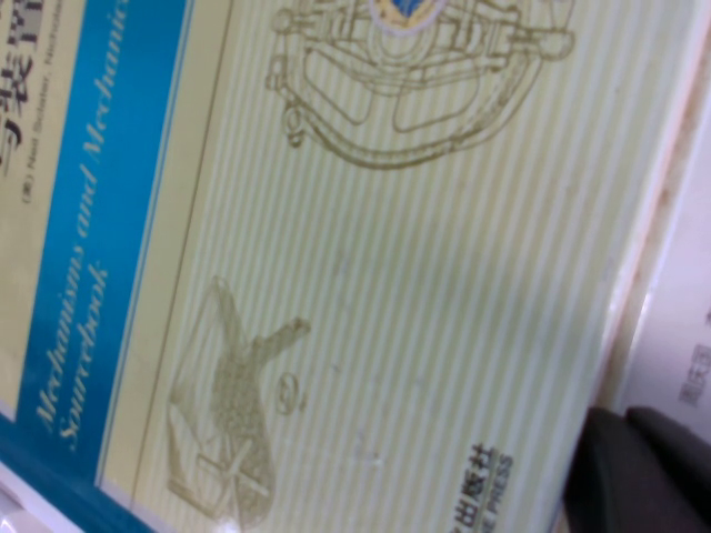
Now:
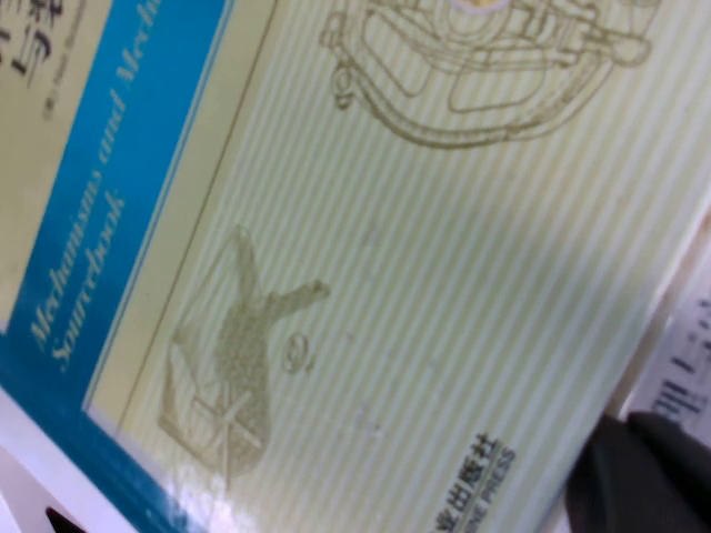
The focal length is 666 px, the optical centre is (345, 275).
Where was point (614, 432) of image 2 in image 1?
on the gripper
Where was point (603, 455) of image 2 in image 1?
on the gripper
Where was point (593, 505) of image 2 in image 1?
on the gripper
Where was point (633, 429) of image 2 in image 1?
on the gripper
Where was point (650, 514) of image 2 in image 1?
on the gripper
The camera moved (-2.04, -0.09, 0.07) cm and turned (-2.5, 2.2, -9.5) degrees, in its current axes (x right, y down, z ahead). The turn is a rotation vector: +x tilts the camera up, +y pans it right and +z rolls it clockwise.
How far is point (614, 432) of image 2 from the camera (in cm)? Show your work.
Same point in image 1: it moves with the camera, so can't triangulate
Estimated depth: about 10.4 cm
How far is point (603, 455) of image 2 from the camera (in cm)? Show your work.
Same point in image 1: it moves with the camera, so can't triangulate
Estimated depth: about 9.8 cm
